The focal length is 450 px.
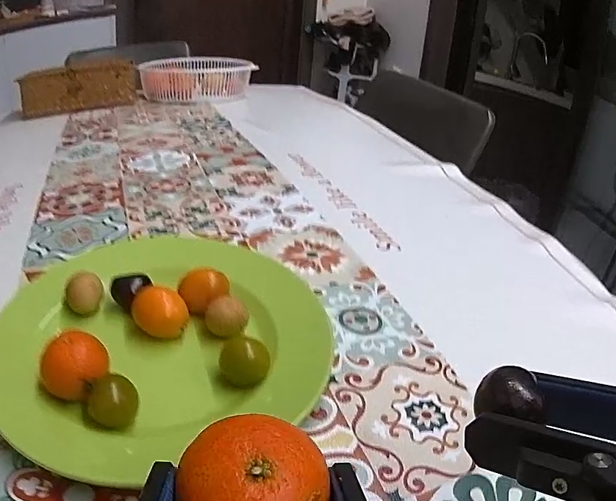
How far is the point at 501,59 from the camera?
8.290 ft

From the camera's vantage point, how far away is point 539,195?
2.477m

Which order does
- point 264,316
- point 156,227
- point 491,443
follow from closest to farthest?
1. point 491,443
2. point 264,316
3. point 156,227

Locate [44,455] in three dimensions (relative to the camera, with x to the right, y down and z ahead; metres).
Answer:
(-0.123, 0.091, 0.169)

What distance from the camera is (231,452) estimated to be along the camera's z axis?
98 mm

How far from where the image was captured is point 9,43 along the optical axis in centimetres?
140.8

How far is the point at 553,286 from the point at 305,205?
276 millimetres

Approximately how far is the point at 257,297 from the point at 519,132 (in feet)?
7.822

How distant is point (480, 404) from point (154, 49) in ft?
4.236

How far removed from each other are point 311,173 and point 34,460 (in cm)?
47.4

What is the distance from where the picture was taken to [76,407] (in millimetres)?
210

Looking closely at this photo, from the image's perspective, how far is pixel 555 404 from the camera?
0.456 ft

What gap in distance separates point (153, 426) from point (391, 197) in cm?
40.9

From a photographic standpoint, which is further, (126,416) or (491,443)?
(126,416)

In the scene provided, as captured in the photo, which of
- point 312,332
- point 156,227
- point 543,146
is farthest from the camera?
point 543,146

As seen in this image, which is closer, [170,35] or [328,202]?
[328,202]

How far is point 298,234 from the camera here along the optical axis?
423 millimetres

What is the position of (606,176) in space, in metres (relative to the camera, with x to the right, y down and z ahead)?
(0.941, -0.293, 1.204)

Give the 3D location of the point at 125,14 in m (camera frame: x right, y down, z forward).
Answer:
(-0.779, -1.153, 1.789)

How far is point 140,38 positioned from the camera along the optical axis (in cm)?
203.2

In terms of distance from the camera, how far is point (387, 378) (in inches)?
10.77

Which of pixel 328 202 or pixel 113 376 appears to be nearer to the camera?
pixel 113 376

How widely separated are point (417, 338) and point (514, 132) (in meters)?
2.307
